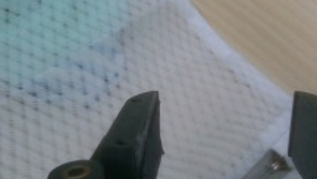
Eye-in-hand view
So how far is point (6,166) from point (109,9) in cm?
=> Approx. 10.6 cm.
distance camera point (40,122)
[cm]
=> Approx. 18.4 cm.
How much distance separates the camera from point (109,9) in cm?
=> Approx. 20.5 cm.
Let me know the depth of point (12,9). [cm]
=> Approx. 20.6 cm.
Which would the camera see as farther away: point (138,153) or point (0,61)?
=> Point (0,61).
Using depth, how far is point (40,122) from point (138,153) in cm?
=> Approx. 12.6 cm.
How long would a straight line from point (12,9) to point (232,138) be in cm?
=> Approx. 15.3 cm.
